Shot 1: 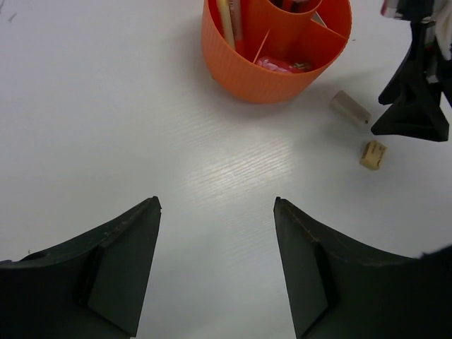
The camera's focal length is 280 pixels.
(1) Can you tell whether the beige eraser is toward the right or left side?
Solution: right
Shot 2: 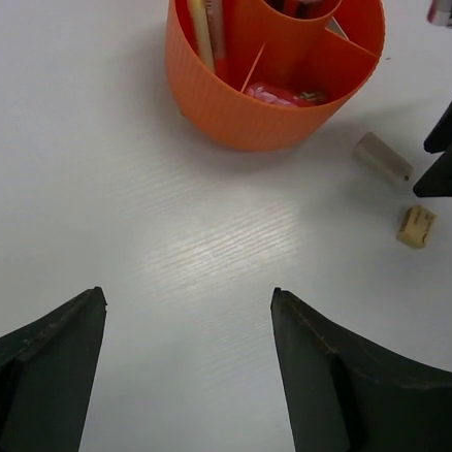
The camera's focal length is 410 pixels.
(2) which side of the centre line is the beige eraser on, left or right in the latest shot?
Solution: right
